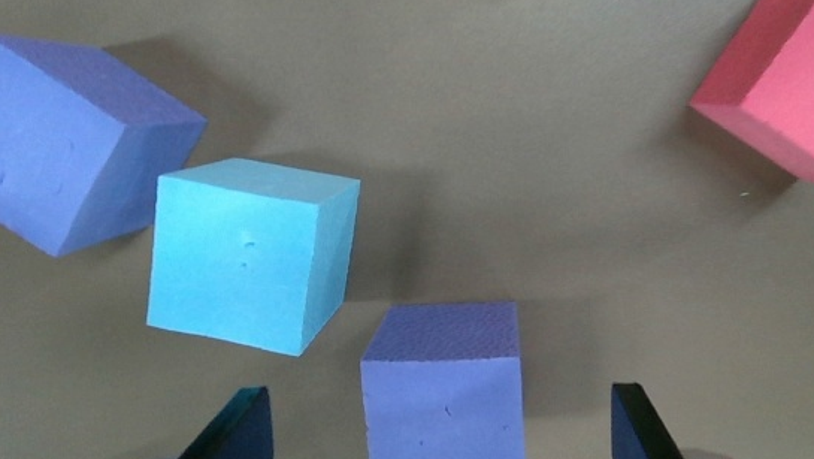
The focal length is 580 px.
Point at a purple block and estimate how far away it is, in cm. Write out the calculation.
Location: (441, 377)
Edges: (365, 408), (520, 399)
Apparent size = sqrt((520 - 365)^2 + (408 - 399)^2) = 155 px
True size: about 5.7 cm
Distance from the camera = focal length * true size / apparent size = 580 * 5.7 / 155 = 21.3 cm
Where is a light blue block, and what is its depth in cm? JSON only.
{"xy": [253, 235], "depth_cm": 20.5}
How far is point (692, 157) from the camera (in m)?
0.256
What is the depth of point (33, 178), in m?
0.210
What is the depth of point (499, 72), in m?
0.255
